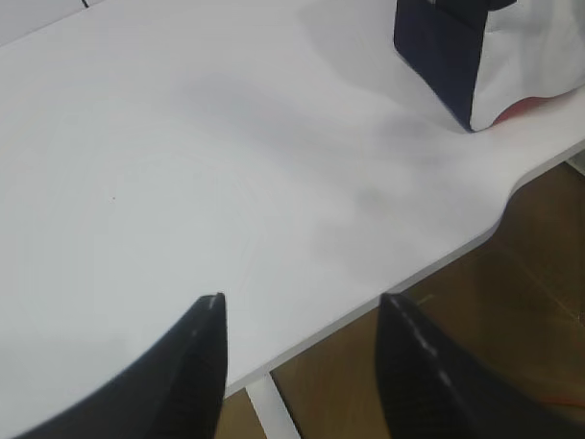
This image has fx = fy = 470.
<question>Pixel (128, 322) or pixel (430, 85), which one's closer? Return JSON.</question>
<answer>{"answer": "pixel (128, 322)"}</answer>
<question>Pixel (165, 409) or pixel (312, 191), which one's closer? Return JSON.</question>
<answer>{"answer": "pixel (165, 409)"}</answer>
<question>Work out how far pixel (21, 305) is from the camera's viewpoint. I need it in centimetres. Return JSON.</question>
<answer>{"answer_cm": 39.5}</answer>
